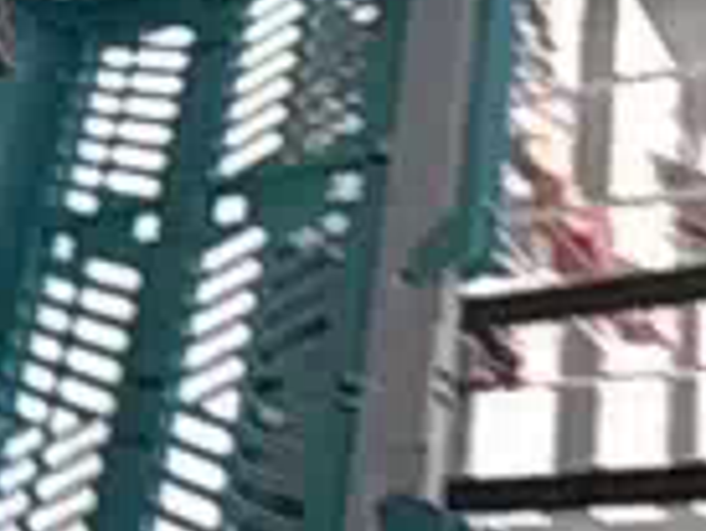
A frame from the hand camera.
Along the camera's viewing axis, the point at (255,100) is 47.5 centimeters out.
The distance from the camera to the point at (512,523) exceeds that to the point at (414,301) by 187.3 centimeters.
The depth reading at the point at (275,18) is 49.1 centimeters.
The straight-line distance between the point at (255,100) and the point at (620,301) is 131.9 centimeters.
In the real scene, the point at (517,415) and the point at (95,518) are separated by 222.0 centimeters, point to point.
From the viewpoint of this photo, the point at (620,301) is 170.7 centimeters away.
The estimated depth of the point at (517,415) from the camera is 257.8 centimeters.
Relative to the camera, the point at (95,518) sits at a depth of 42.7 centimeters.
